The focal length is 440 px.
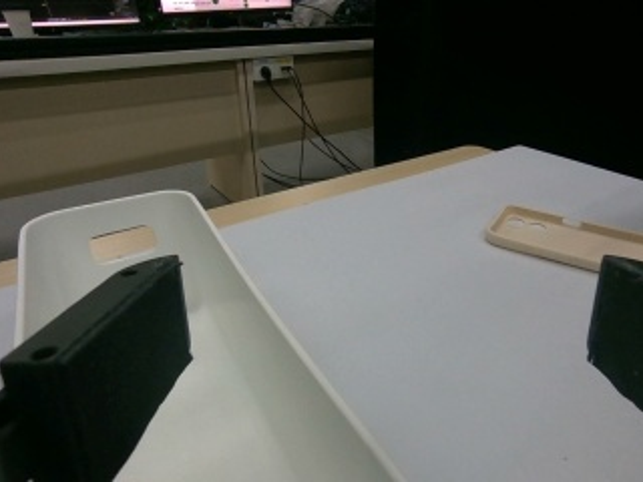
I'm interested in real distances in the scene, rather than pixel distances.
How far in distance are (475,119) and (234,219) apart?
3.557 feet

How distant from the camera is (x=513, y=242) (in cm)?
40.9

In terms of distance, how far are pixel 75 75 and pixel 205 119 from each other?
41.7cm

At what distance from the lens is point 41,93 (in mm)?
1351

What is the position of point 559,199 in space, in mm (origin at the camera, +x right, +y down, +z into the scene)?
(287, -50, 503)

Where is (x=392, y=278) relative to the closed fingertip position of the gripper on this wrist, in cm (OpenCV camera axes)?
(4.5, 2.5, 26.3)

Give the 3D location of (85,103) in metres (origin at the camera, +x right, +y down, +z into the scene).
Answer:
(-0.738, -0.433, 1.418)

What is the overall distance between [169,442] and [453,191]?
424mm

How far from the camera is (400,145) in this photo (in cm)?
156.3

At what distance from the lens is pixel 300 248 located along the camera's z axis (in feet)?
1.400

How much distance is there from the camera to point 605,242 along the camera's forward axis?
40.8 centimetres

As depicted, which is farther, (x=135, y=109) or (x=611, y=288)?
(x=135, y=109)

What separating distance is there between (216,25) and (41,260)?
178.2cm

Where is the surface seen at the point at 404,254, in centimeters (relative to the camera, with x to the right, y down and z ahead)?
(8.0, 1.2, 41.1)

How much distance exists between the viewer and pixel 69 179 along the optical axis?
149.0 cm

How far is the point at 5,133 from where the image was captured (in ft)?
4.422

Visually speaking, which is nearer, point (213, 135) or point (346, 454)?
point (346, 454)

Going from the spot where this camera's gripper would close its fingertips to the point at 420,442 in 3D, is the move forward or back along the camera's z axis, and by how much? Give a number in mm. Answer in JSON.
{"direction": "forward", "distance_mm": 121}

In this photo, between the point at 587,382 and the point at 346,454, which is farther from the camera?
the point at 587,382

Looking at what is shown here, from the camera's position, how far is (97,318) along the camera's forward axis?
0.230 ft

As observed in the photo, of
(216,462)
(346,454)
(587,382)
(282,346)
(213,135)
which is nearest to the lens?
(346,454)

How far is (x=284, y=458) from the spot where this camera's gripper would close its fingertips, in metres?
0.159

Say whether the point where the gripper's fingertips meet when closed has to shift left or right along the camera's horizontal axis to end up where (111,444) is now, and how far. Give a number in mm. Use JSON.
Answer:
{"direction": "left", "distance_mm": 51}

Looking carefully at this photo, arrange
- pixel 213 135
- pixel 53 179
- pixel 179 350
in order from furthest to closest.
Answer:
pixel 213 135 → pixel 53 179 → pixel 179 350

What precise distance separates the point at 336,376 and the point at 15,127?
147.4 centimetres

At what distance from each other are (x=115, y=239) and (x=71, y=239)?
217 mm

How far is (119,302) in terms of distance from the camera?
0.075 metres
